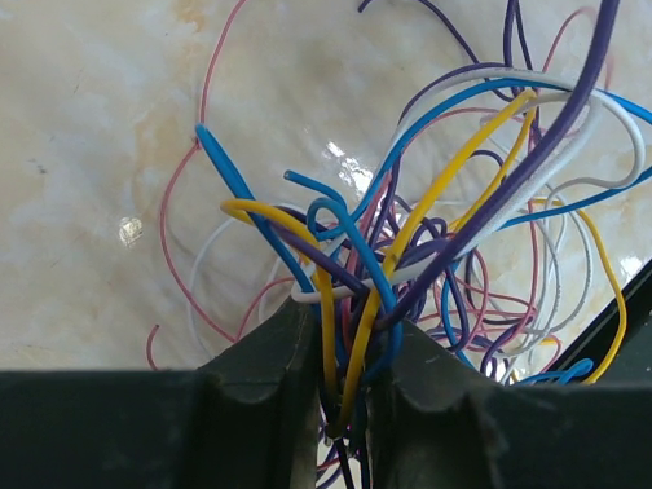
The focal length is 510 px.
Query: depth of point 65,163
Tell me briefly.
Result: Point 65,163 sits 165mm from the camera.
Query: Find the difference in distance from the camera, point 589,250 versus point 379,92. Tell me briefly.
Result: Relative to point 379,92, point 589,250 is further back by 36mm.
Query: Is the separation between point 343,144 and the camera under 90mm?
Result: nope
